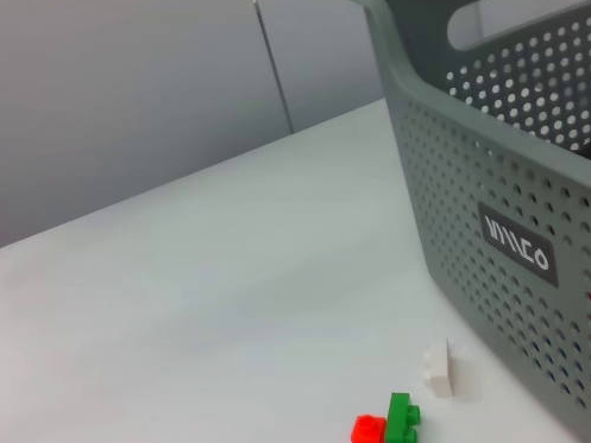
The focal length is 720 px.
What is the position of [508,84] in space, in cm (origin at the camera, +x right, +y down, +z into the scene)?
(13.6, -8.7, 46.9)

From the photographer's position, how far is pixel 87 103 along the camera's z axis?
780 mm

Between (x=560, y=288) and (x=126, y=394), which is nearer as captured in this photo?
(x=560, y=288)

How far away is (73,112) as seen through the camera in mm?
781

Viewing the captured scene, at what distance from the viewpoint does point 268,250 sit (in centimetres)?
56.9

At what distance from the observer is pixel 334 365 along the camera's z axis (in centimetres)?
42.8

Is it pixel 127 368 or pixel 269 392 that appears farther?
pixel 127 368

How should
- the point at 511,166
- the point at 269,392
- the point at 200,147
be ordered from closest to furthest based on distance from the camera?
1. the point at 511,166
2. the point at 269,392
3. the point at 200,147

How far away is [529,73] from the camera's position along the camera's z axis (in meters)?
0.467

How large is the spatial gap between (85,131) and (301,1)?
0.274 meters

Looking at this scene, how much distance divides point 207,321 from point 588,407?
0.892ft

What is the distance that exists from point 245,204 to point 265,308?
171mm

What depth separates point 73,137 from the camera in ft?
2.601

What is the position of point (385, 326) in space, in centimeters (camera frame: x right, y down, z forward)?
(5.6, 6.5, 44.7)

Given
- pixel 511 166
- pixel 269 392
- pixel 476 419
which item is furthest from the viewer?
pixel 269 392

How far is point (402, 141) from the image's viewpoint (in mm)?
407

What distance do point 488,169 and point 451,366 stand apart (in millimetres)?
138

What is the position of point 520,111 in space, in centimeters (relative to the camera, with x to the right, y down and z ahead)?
(14.6, -7.2, 47.6)

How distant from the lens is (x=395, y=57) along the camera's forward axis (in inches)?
13.86

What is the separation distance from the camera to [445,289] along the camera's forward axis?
1.425 ft

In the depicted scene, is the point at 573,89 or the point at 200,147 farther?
the point at 200,147

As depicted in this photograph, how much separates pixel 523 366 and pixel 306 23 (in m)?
0.535

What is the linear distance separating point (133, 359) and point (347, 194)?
230mm
